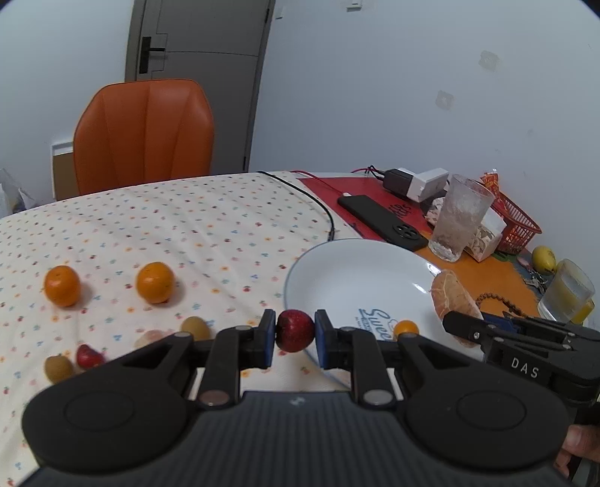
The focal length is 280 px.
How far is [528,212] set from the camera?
0.528 m

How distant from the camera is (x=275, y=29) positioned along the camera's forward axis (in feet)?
4.435

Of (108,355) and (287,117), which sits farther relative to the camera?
(287,117)

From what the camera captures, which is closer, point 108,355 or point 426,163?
point 108,355

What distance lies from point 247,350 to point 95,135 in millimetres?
918

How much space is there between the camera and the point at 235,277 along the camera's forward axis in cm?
29.5

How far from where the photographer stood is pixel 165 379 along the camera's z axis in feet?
0.210

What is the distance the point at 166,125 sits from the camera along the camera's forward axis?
781 millimetres

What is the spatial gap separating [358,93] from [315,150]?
388 millimetres

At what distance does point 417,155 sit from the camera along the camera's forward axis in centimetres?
81.5

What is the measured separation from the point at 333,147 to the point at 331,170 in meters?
0.106

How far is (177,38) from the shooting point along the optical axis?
3.905 ft

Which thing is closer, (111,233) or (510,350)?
(510,350)

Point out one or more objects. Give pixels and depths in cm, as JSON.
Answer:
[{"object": "small red fruit", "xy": [295, 330], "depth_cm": 14.1}, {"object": "dotted tablecloth", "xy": [169, 225], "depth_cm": 34.7}, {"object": "white plate", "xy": [338, 270], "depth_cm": 30.4}]

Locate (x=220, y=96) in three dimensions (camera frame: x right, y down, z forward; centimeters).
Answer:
(-49.8, -100.9, 158.9)

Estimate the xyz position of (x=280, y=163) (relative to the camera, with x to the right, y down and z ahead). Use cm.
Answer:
(-9.5, -51.6, 160.2)

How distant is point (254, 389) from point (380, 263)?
0.203 metres

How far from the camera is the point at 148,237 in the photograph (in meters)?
0.318
